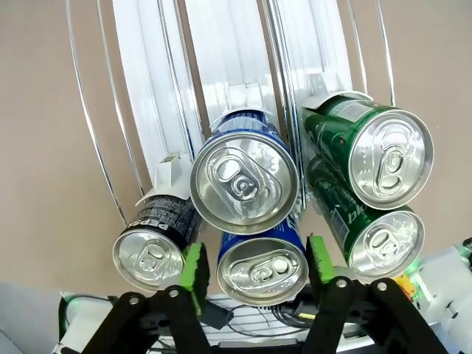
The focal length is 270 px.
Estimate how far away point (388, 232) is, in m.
0.127
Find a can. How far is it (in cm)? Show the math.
Location: (243, 173)
Endpoints: (193, 200), (287, 151)
Size in pixels = √((287 - 193)² + (200 - 151)²) = 106 px
Real size ≈ 4.9 cm
Distance from the camera = focal length × real size / size in pixels = 270 × 4.9 / 106 = 12.5 cm
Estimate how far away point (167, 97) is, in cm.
23.8
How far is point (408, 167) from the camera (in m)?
0.115
